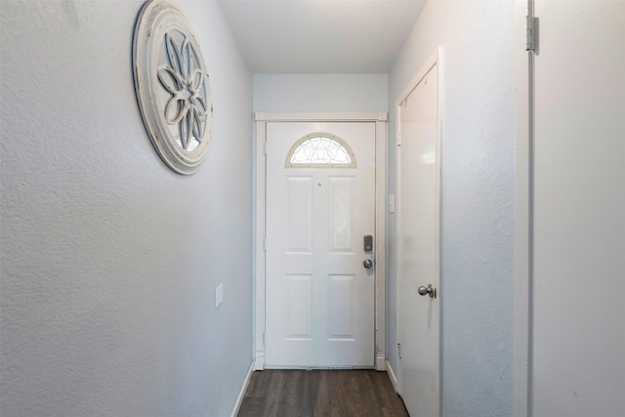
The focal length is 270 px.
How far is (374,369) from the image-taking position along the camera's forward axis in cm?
213

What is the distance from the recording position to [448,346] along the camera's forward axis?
46.0 inches

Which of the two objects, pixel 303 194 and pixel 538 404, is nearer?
pixel 538 404

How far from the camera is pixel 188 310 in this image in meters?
1.03

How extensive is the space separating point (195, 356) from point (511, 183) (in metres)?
1.31

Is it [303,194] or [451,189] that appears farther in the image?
[303,194]

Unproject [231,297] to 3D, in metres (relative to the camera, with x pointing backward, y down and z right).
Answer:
(-1.61, 0.54, -0.49)

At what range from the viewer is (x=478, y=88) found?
0.95 meters

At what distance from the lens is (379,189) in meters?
2.12

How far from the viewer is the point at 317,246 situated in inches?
84.5

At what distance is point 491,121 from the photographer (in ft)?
2.84

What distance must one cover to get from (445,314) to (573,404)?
624 millimetres

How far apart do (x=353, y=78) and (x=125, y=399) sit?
229cm

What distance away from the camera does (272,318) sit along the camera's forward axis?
2.16 m

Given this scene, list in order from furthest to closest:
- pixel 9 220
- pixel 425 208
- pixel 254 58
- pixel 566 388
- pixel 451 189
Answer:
pixel 254 58
pixel 425 208
pixel 451 189
pixel 566 388
pixel 9 220

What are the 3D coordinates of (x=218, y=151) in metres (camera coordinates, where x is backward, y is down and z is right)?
(-1.36, -0.29, -0.48)

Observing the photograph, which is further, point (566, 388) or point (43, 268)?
point (566, 388)

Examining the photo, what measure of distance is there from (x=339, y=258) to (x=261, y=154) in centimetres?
105

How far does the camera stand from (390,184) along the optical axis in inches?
81.7

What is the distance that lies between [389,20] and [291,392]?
248cm

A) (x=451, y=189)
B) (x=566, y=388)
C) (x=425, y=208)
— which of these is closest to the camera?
(x=566, y=388)

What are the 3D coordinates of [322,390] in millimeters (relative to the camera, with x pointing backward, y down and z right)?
(-1898, 1299, 73)

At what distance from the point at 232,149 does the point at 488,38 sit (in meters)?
1.31
